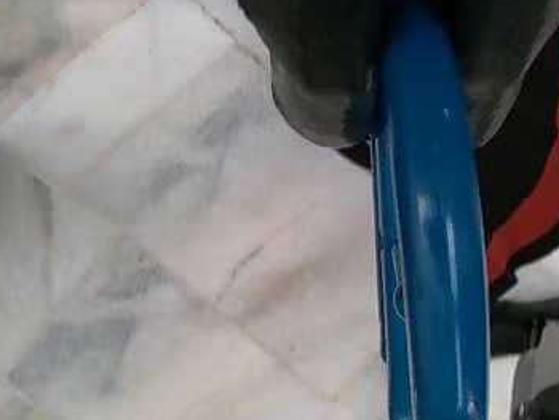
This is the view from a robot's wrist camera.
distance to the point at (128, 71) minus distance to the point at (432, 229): 75.9 cm
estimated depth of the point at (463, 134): 6.5 cm
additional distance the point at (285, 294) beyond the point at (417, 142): 75.4 cm
